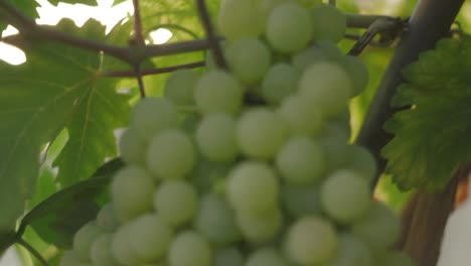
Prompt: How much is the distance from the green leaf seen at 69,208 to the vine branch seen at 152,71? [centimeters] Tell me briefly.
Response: ~8 cm

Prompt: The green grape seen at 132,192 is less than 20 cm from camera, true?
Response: No

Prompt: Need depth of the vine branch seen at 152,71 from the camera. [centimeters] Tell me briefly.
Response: Around 52 cm.

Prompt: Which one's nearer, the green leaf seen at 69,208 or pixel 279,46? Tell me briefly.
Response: I'd say pixel 279,46.

